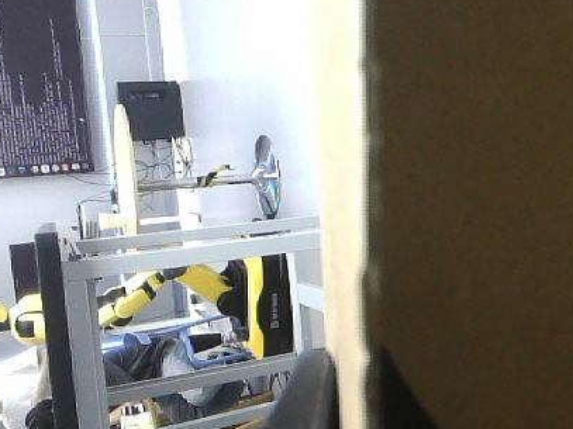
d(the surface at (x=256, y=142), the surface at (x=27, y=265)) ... 8 feet
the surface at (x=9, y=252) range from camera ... 17 feet
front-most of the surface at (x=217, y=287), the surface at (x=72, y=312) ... the surface at (x=72, y=312)
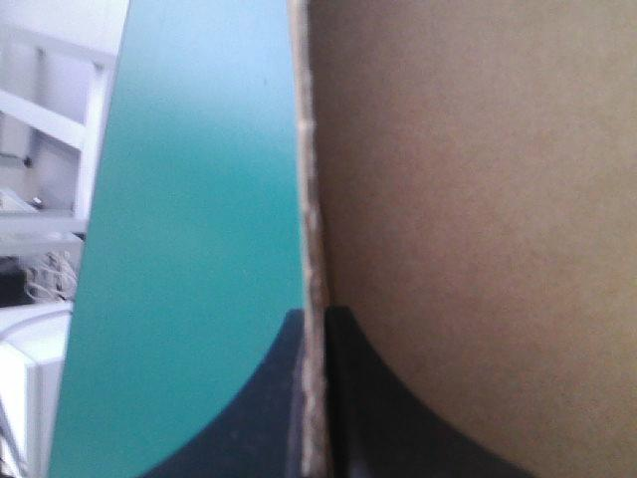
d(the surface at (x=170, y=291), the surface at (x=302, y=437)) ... 1 foot
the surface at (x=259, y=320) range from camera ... 1 foot
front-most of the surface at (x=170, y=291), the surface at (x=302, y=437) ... the surface at (x=302, y=437)
